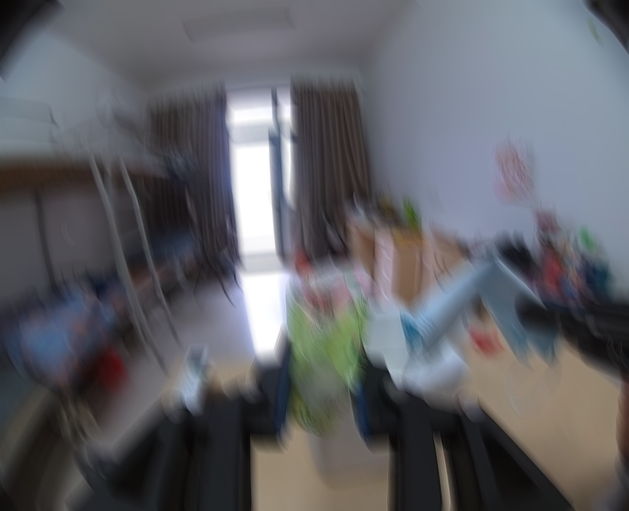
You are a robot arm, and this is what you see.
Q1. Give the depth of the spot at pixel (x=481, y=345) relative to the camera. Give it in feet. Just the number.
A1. 1.5

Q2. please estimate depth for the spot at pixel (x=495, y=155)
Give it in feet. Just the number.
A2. 4.0

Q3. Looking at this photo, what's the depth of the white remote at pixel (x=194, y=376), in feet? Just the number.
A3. 1.3

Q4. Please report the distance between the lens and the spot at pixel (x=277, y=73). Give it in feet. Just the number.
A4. 10.2

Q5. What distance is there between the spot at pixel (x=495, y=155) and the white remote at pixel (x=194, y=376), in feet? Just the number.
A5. 5.9

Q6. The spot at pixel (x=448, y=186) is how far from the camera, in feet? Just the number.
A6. 5.9

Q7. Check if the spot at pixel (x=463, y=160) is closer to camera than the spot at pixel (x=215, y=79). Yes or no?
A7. Yes

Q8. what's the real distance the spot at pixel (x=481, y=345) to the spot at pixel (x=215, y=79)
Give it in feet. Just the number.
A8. 14.1

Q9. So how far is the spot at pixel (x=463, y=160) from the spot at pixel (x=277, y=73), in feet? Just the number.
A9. 10.1

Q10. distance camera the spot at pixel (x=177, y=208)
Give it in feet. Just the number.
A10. 10.8

